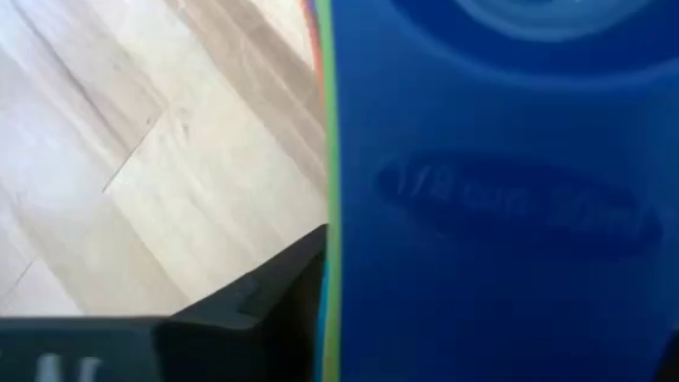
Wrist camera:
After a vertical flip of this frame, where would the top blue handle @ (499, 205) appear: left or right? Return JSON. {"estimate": "right"}
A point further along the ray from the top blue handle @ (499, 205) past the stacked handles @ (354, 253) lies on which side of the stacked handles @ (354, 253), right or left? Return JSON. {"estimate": "left"}
